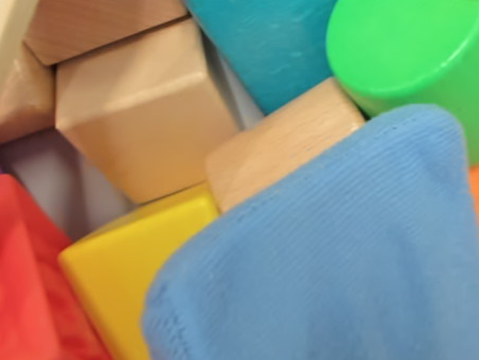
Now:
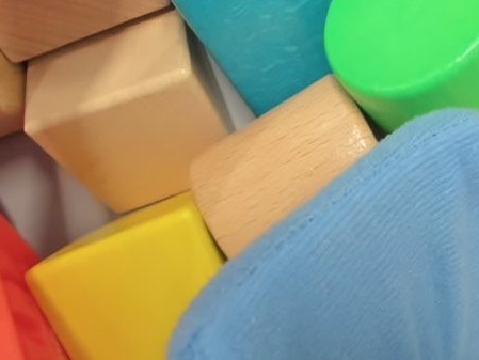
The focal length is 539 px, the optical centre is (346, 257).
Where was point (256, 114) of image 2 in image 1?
[265, 114]
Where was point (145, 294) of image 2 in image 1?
hidden
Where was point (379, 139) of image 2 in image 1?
hidden
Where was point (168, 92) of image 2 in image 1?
[185, 93]
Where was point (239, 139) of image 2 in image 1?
[249, 136]
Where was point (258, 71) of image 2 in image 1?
[266, 74]
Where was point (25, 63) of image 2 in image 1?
[55, 66]
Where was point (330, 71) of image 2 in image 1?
[331, 74]
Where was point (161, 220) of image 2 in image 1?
[180, 208]
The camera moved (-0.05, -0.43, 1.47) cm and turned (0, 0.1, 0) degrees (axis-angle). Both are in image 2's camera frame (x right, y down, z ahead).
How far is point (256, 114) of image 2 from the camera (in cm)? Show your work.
Match in image 1: (265, 114)
Lens distortion: small
Without the rotation = (265, 114) rotated by (0, -0.1, 0) degrees = (264, 114)
Shift in x = 264 − 256 = 8 px, too small to triangulate
Depth ≈ 15.0 cm
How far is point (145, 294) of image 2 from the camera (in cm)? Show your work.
Match in image 1: hidden, so can't triangulate
Depth ≈ 13.0 cm
